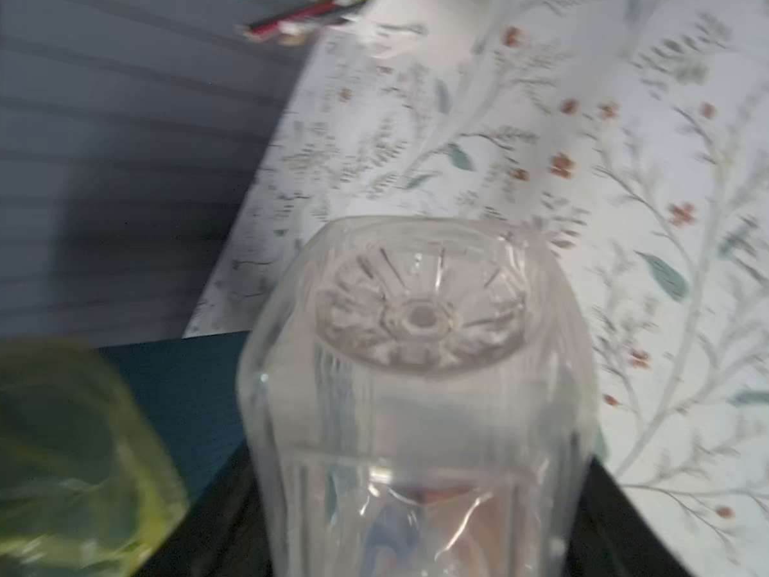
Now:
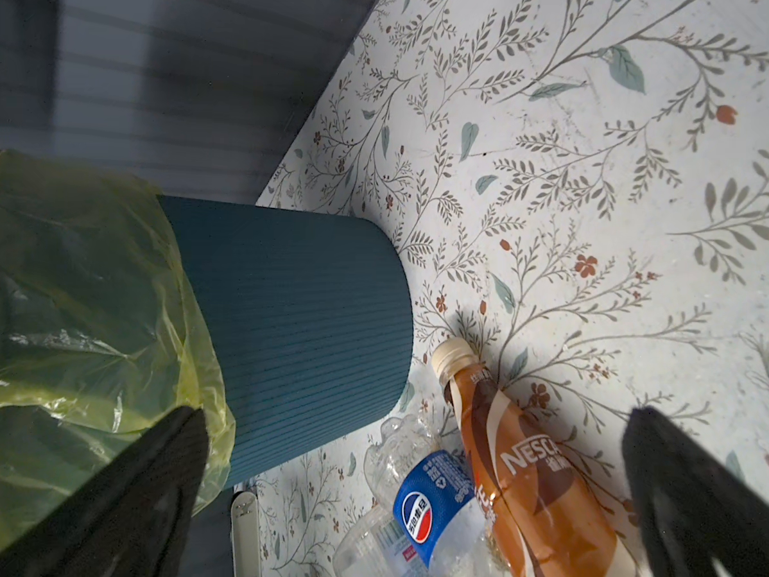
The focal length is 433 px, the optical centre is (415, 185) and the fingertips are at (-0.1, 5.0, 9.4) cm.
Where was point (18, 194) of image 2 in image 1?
out of view
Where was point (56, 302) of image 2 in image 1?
[16, 455]
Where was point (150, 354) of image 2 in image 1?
[111, 485]
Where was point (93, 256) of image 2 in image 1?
[46, 409]
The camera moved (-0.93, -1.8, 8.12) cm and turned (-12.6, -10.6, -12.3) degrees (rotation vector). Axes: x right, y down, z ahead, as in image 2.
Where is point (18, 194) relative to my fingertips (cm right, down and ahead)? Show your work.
Match in image 1: out of view, so can't triangulate
Depth ≈ 24.1 cm
Right of the camera = (x - centre x) * depth / focal length = (18 - 415) * 24.1 / 433 = -22.1 cm
Down from the camera = (y - centre y) * depth / focal length = (194 - 185) * 24.1 / 433 = 0.5 cm
From the fingertips = (right, down, depth) - fingertips = (-22.1, 0.5, 24.1) - (-0.1, 5.0, 9.4) = (-22.0, -4.5, 14.7) cm
If I closed now, would that point be between the fingertips? no
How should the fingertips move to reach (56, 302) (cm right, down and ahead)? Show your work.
Match in image 1: (16, 455)
Lens distortion: small
Without the rotation = (16, 455) rotated by (12.6, 10.6, 12.3) degrees = (138, 250)
Shift in x = 138 - 56 = 82 px
Pixels from centre = 138 - 415 = -277 px
Depth = (focal length * move right - pixels from centre * move ahead) / shift = (433 * (-0.93) - (-277) * 8.12) / 82 = (-402.69 - (-2249.24)) / 82 = 1846.55 / 82 = 22.5 cm
Right of the camera ≈ -18.7 cm
Down from the camera ≈ 5.7 cm
From the fingertips = (right, down, depth) - fingertips = (-18.7, 5.7, 22.5) - (-0.1, 5.0, 9.4) = (-18.6, 0.7, 13.1) cm
If I closed now, would that point be between the fingertips? no
